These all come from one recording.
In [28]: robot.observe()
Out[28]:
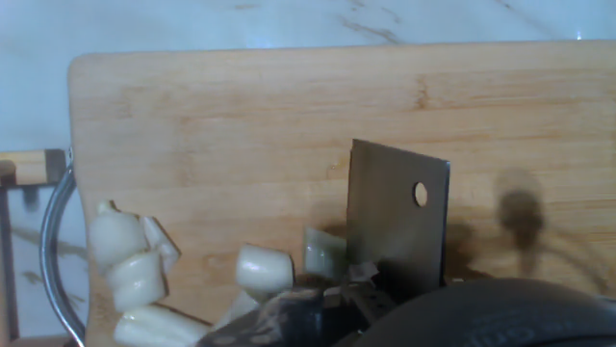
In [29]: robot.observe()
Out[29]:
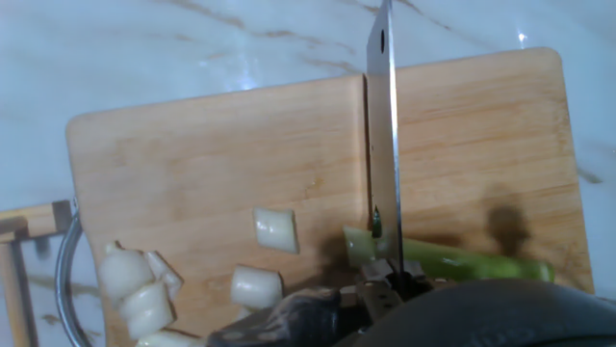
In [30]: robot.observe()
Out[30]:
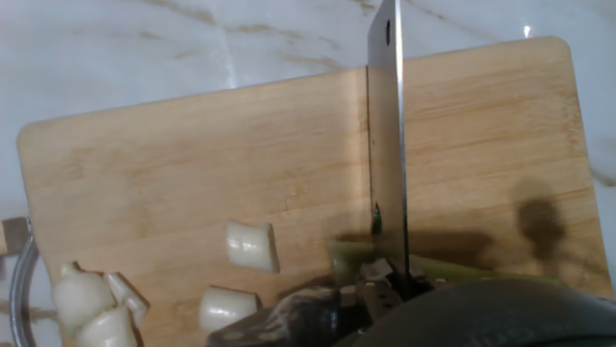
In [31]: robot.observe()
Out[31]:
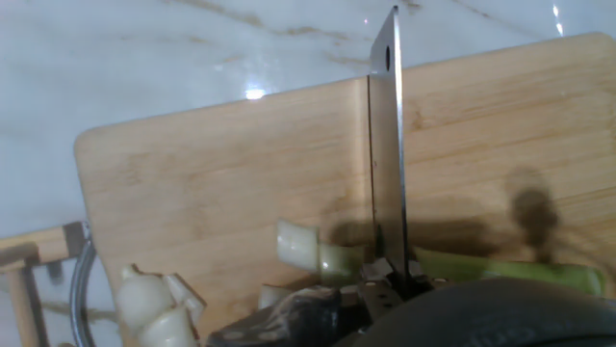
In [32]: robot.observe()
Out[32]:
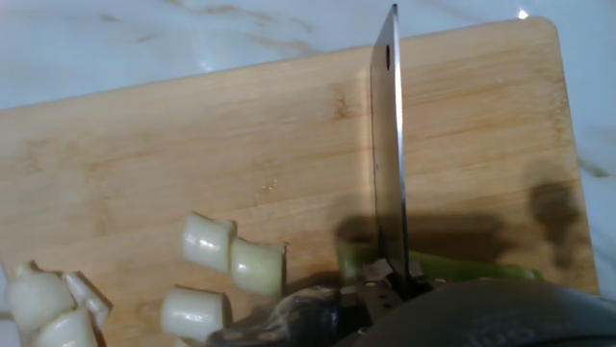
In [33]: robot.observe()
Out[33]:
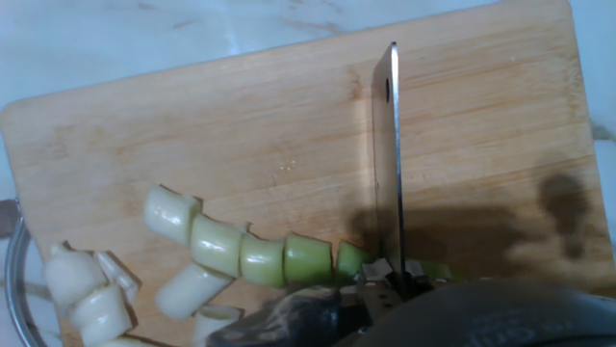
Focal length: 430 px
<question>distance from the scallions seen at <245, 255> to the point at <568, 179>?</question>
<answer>19.3 cm</answer>
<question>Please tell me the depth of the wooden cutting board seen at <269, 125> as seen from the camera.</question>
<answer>25.3 cm</answer>
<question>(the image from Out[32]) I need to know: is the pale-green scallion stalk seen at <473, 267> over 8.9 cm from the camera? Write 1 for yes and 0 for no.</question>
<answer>1</answer>
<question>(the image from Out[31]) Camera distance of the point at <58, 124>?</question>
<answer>27.6 cm</answer>
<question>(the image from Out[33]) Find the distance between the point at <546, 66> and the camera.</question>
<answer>25.4 cm</answer>
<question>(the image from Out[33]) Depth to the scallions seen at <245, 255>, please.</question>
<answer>24.3 cm</answer>
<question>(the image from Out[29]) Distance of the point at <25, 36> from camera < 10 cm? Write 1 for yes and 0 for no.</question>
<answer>0</answer>
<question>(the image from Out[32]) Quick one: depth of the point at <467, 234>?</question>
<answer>25.3 cm</answer>
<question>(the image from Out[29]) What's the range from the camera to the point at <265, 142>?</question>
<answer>28.8 cm</answer>
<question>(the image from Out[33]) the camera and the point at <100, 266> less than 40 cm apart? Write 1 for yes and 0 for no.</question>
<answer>1</answer>
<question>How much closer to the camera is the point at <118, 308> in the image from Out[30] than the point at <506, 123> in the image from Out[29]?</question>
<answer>5.6 cm</answer>
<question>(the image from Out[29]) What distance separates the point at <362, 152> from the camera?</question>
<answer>29.3 cm</answer>
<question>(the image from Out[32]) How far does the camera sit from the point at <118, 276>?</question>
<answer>24.3 cm</answer>
